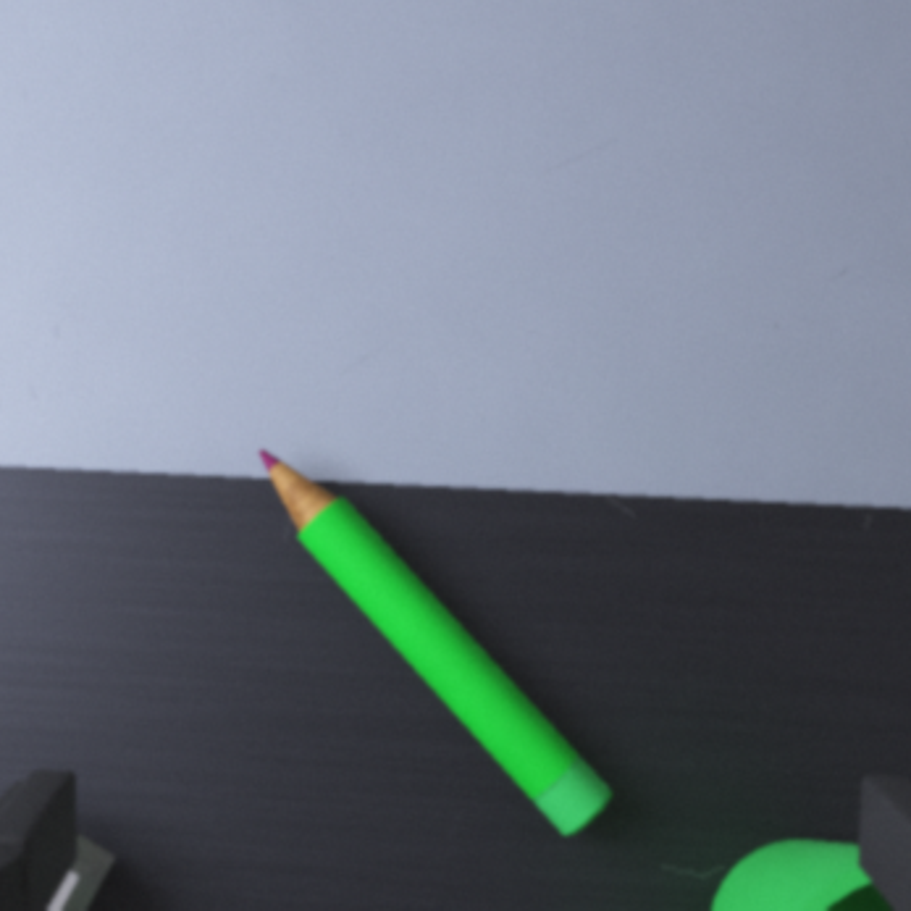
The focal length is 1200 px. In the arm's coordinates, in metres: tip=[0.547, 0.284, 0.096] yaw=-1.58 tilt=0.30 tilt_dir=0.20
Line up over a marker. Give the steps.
Marker: pixel (442, 652)
Going straight down, the gripper lands at: (468, 739)
Error right in the image ≈ -0.006 m
Error up in the image ≈ 0.023 m
Image right, in the arm's axes = (cos(yaw), sin(yaw)) = (cos(-1.58), sin(-1.58)) = (-0.009, -1.000)
Image up, in the arm's axes = (-sin(yaw), cos(yaw)) = (1.000, -0.009)
Move = error right × image right + error up × image up = -0.006 × (-0.009, -1.000) + 0.023 × (1.000, -0.009) = (0.023, 0.006) m
Target = tip + move = (0.547, 0.284) + (0.023, 0.006) = (0.570, 0.290) m
Length of the move = √(0.023² + 0.006²) = 0.024 m
Lined up to begin with (within 0.02 m)? 0.024 ≥ 0.02, so no
